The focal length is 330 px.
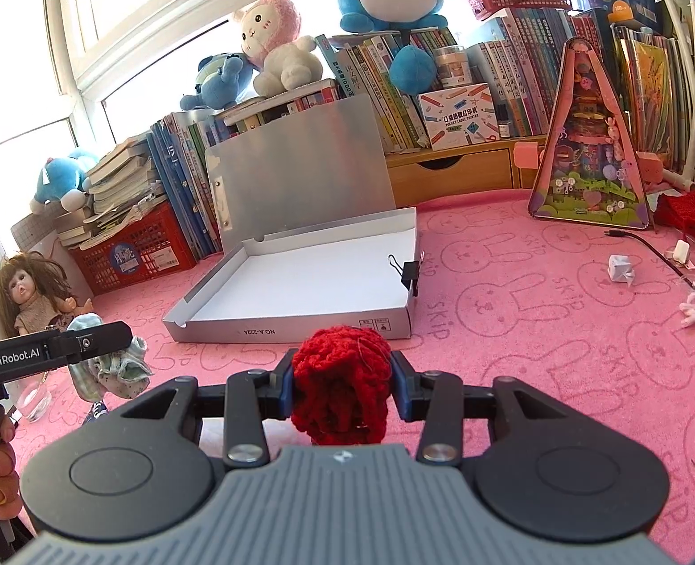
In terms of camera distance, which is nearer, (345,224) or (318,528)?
(318,528)

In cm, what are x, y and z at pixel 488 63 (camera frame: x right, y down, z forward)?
(22.9, -35.1, 41.6)

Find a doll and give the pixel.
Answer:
(31, 302)

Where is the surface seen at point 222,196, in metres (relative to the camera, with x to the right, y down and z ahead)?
(-0.226, -0.156, 0.559)

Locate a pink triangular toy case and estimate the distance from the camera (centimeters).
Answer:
(589, 141), 31.1 centimeters

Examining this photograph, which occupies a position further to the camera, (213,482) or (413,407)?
(413,407)

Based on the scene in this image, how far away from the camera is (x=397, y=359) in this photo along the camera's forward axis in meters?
0.118

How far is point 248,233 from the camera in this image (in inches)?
22.34

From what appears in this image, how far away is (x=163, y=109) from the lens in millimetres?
698

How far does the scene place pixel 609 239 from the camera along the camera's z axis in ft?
1.039

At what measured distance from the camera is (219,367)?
327 mm

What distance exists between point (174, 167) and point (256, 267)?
0.870ft

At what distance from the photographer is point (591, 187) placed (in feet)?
1.105

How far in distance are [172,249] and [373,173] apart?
428mm

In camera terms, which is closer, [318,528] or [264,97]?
[318,528]

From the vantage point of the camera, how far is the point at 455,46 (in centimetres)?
42.6

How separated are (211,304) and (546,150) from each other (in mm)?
498

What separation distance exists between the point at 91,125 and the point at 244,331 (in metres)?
0.934

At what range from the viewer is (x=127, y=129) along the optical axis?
73.2 centimetres

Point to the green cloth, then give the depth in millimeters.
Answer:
[112, 369], 176 millimeters

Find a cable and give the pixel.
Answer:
[621, 234]

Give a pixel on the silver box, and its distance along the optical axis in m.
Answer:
(303, 326), 0.312 m
